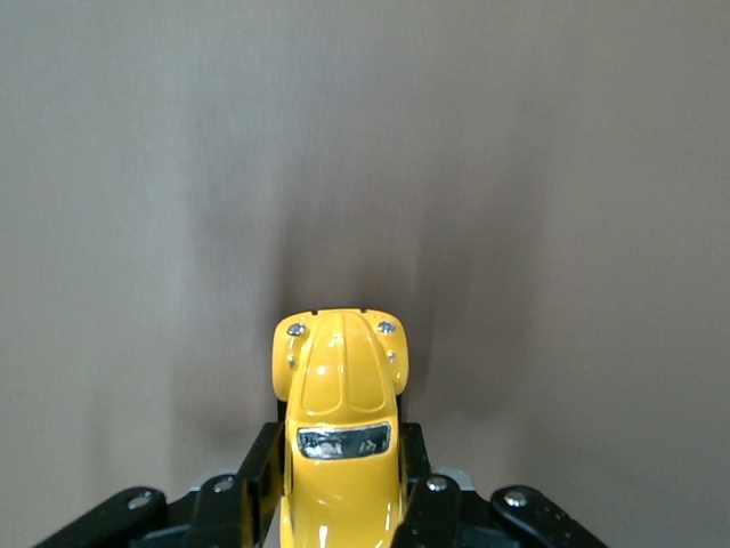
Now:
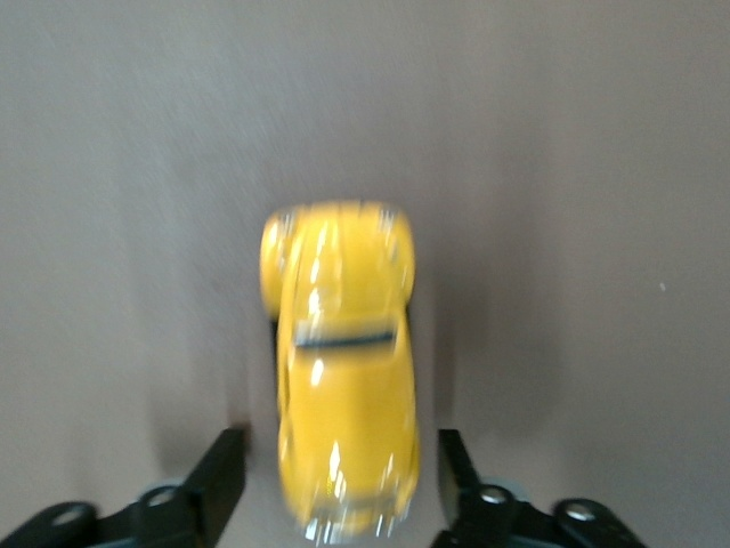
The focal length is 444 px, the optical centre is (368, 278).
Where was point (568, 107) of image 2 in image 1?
[571, 461]
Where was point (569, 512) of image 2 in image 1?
on the gripper
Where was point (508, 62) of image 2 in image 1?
[525, 423]
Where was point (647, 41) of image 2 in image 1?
[644, 412]
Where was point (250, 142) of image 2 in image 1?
hidden
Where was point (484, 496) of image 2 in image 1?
on the gripper
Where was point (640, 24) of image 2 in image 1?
[640, 398]
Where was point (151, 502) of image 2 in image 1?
on the gripper
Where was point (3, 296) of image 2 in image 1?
out of view
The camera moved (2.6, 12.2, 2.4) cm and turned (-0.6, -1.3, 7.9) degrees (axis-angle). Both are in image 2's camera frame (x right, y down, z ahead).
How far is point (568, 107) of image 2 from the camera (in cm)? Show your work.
Same point in image 1: (571, 461)
Lens distortion: small
Without the rotation = (571, 461) rotated by (0.6, 1.3, -7.9) degrees = (606, 427)
Shift in y = 427 - 107 = 320 px
Pixels from centre = 427 - 278 = 149 px
Depth = (focal length × move down - pixels from centre × move ahead) / shift = (444 × 12.2 - 149 × 2.4) / 320 = (5416.8 - 357.6) / 320 = 5059.2 / 320 = 15.8 cm
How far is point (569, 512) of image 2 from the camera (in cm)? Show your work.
Same point in image 1: it moves with the camera, so can't triangulate
Estimated depth ≈ 10.1 cm
